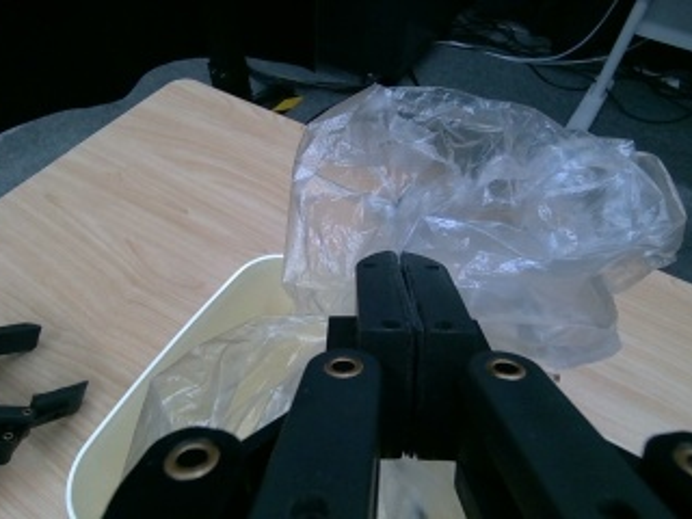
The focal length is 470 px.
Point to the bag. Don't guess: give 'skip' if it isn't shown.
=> (483, 206)
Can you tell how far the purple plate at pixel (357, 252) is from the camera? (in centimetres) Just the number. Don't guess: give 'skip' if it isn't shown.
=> skip
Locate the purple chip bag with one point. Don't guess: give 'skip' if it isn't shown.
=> skip
